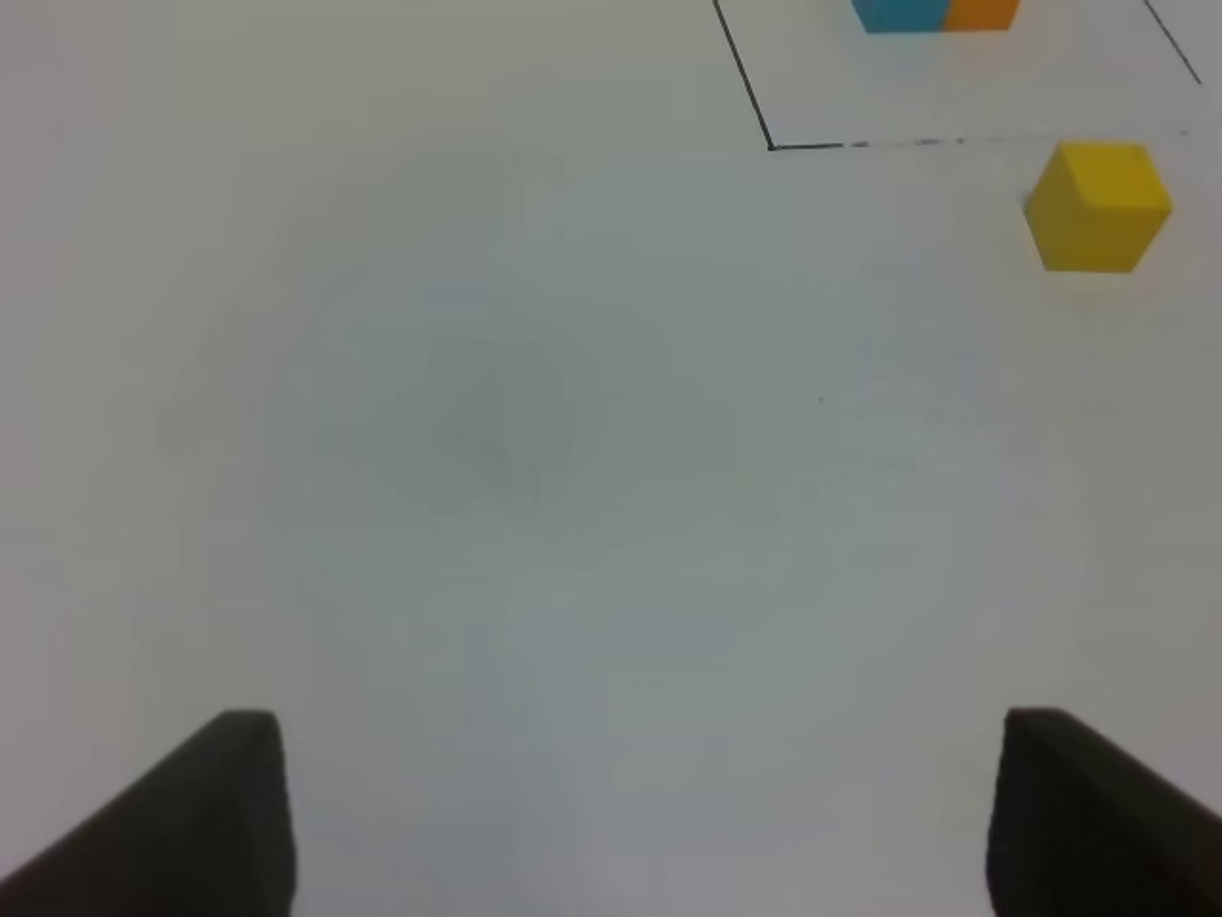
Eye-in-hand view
Does the loose yellow cube @ column 1096, row 205 have a width larger than 10 cm? -> no
Tell me the distance from the viewpoint to the loose yellow cube @ column 1096, row 205. Round it. -> 48 cm
